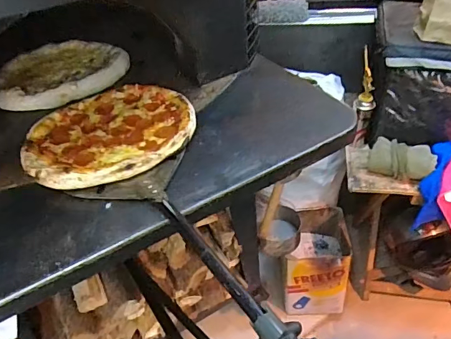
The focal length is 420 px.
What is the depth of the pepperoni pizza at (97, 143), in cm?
73.7
